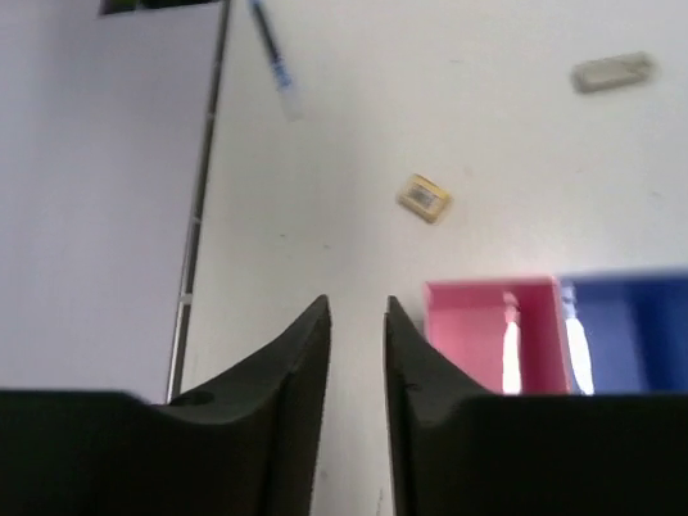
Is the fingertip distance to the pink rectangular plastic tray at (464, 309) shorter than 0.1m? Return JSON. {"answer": false}
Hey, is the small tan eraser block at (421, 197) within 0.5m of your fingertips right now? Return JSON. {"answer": true}
